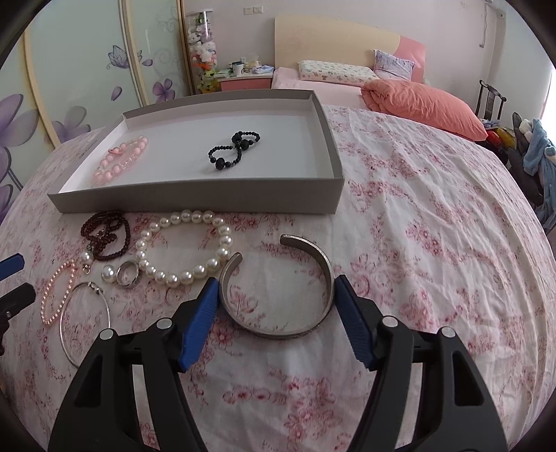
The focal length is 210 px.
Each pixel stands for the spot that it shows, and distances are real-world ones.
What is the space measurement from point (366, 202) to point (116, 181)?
0.258 metres

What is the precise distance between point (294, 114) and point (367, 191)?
0.159 metres

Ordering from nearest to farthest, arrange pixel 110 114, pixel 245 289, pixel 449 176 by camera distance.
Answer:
pixel 245 289
pixel 449 176
pixel 110 114

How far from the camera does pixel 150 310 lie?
110mm

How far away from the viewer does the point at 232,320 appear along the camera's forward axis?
11.0cm

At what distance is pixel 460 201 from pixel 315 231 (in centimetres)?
17.6

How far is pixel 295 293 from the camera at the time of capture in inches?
4.72

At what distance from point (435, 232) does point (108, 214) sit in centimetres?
29.1

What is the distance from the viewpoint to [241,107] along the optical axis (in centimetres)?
27.1

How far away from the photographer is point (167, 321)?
73mm

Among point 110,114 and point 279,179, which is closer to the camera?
point 279,179

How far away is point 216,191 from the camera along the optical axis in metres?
0.137

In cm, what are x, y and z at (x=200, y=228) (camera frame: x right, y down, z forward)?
(-5.7, 0.2, 15.1)

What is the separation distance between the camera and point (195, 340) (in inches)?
2.96

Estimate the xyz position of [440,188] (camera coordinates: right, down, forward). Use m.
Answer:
(0.174, -0.040, 0.179)

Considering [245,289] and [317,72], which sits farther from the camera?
[317,72]

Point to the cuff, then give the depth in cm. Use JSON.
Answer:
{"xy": [278, 289], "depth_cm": 12.2}

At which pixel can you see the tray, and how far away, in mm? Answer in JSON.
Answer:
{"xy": [195, 201], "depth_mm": 147}

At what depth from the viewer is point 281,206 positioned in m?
0.149
